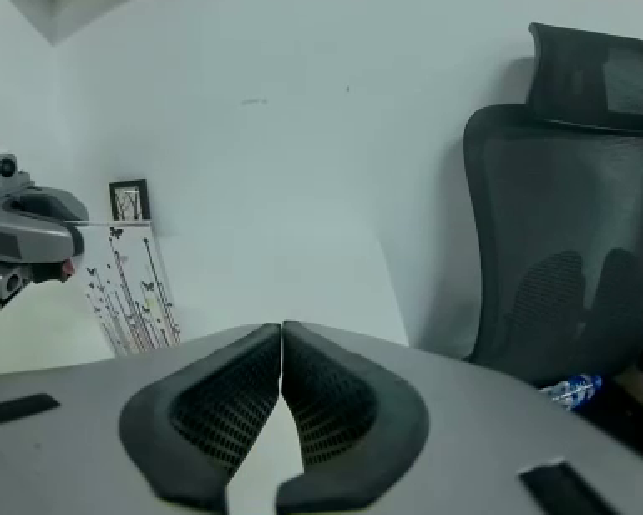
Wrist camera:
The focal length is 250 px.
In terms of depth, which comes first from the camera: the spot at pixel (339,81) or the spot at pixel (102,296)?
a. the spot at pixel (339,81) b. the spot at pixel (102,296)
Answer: b
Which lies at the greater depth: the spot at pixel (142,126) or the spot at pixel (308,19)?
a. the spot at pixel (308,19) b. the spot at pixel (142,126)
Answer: b
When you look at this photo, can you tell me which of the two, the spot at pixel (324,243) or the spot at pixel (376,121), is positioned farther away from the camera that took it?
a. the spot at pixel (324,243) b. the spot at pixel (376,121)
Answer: a
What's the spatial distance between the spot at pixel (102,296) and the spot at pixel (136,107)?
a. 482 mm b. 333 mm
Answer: a
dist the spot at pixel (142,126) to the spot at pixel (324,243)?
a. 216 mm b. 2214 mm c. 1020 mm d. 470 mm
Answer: d
